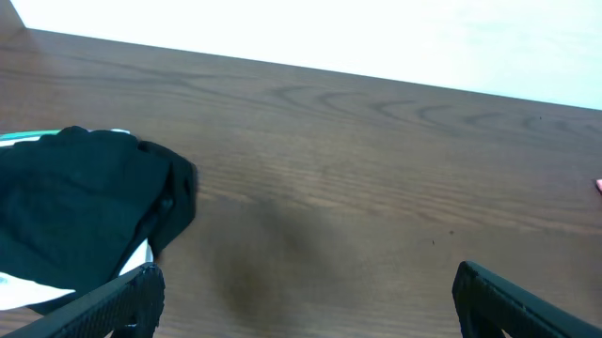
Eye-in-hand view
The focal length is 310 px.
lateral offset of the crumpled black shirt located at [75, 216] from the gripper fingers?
213mm left.
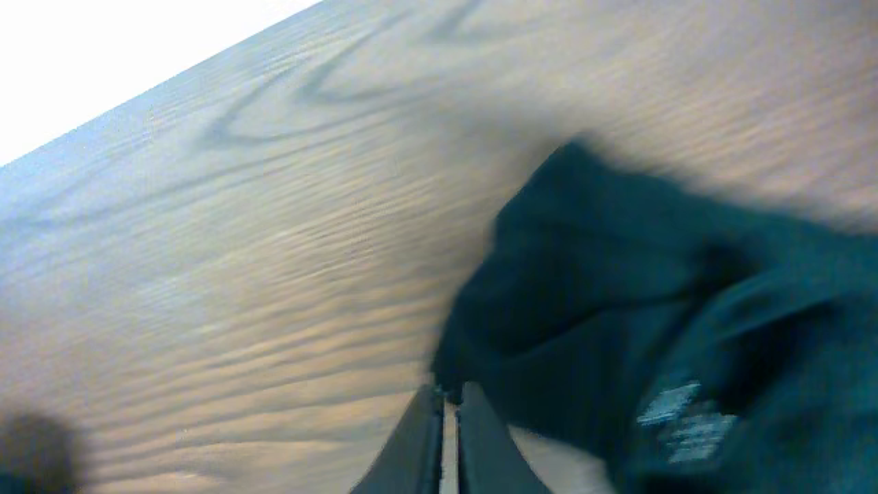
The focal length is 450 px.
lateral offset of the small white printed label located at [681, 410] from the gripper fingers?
102mm right.
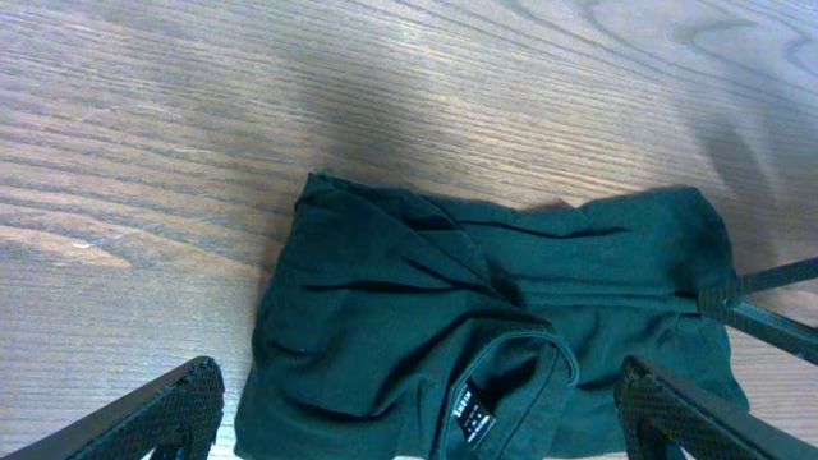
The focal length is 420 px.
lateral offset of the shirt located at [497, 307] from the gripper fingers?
50mm right.
